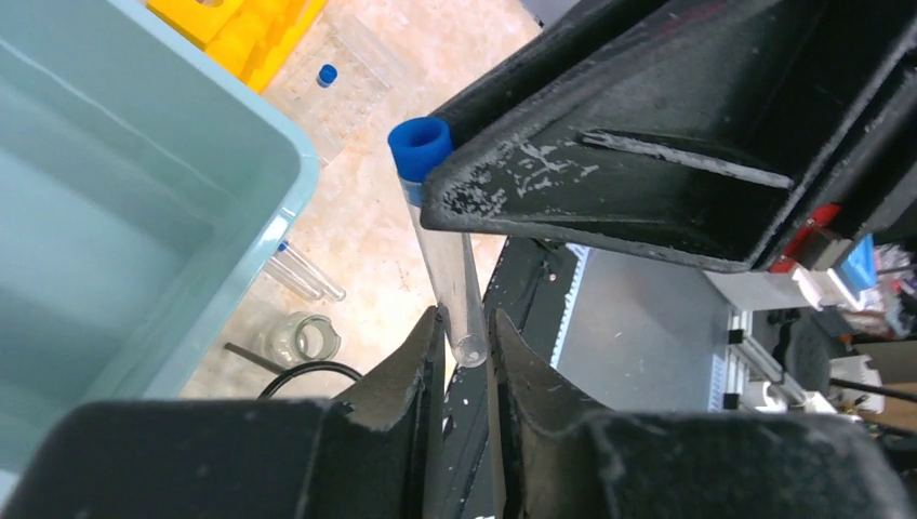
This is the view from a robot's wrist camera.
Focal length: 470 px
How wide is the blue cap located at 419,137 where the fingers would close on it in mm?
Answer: 12 mm.
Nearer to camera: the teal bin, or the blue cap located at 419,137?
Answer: The blue cap.
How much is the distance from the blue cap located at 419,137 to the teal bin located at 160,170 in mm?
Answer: 326 mm.
